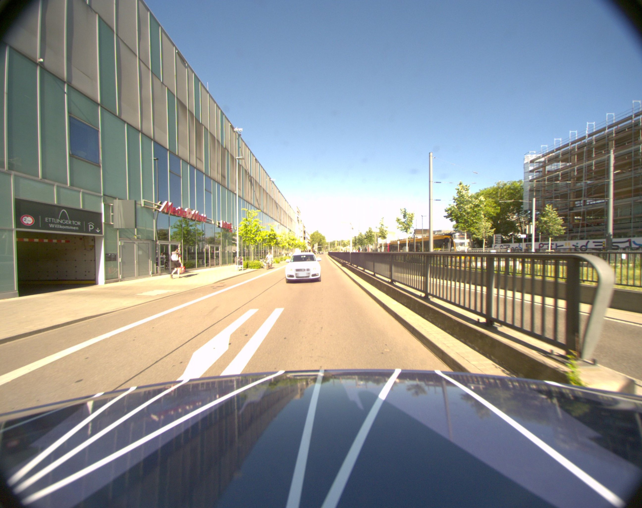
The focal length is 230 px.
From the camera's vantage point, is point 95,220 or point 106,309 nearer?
point 106,309

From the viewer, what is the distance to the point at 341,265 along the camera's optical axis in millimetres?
23985

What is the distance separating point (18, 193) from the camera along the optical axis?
8.43m

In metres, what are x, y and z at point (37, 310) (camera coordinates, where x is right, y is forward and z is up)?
(-9.05, 7.17, -1.72)

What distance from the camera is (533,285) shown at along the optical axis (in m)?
2.38

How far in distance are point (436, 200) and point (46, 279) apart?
86.6ft

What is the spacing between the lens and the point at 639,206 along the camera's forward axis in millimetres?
31862

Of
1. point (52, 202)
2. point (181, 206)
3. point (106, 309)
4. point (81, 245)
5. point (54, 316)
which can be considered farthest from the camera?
point (181, 206)

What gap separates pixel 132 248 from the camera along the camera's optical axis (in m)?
13.4

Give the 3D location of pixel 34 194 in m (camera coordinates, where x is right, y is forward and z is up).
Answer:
(-11.31, 8.86, 2.42)

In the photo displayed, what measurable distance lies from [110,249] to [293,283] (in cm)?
986

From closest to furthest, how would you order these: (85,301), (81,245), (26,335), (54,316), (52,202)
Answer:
(26,335) < (54,316) < (85,301) < (52,202) < (81,245)

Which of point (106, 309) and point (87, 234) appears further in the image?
point (87, 234)

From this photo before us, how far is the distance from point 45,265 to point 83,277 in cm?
209

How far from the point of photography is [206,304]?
26.8ft

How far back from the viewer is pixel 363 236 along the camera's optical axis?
177 feet

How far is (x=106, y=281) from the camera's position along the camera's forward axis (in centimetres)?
1177

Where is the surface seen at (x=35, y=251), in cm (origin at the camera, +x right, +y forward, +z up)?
(-1540, 1209, 29)

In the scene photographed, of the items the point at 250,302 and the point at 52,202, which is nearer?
the point at 250,302

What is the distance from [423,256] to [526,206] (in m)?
48.0

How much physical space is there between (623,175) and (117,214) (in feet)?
200

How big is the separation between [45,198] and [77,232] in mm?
1728

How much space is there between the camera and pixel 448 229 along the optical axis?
4457 centimetres
